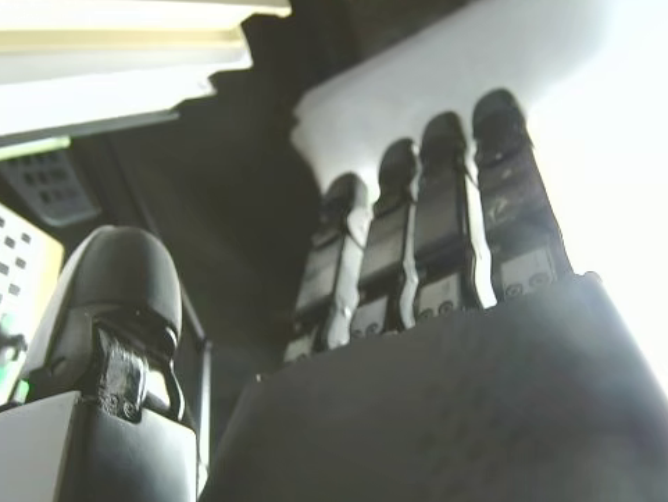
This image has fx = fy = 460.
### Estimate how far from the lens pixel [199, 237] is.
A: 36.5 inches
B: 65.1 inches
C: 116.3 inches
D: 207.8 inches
A

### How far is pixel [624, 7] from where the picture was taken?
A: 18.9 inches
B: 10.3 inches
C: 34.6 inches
A

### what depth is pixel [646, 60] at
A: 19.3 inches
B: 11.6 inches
A

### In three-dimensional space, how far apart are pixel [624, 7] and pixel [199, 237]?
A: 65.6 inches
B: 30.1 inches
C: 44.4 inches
B

